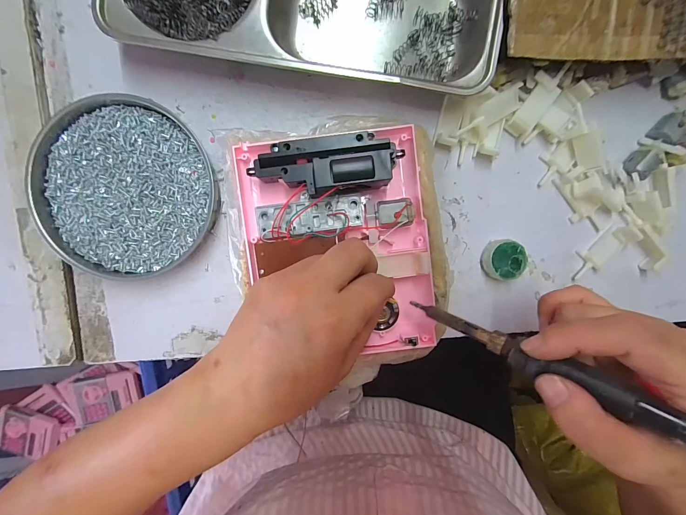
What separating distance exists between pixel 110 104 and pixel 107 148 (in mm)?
33

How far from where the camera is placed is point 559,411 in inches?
6.08

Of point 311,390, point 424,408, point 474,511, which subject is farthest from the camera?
point 424,408

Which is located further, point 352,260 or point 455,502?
point 455,502

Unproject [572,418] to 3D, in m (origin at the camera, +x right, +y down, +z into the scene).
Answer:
(0.109, 0.076, 0.151)

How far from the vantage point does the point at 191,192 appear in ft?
0.837

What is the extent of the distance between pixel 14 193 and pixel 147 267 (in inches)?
4.83

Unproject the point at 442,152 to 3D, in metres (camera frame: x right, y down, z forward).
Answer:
(0.084, -0.089, 0.268)

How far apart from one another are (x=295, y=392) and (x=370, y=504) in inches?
4.16

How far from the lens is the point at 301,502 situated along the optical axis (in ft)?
0.701

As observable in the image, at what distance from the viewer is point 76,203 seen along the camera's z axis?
0.821ft

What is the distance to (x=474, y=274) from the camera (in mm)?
278

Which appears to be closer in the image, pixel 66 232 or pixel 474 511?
pixel 474 511

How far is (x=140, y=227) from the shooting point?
0.256 m

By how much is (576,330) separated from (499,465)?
0.830 feet

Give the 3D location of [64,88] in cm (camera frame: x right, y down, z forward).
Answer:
(-22.4, -13.6, 25.6)

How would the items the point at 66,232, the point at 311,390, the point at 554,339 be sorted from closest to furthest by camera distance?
the point at 554,339
the point at 311,390
the point at 66,232

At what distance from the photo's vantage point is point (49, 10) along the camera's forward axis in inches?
9.89

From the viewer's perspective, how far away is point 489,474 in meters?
0.287

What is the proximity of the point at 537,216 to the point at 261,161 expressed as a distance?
0.234 metres

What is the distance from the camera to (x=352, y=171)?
204 mm

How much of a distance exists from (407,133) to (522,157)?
11.5 cm
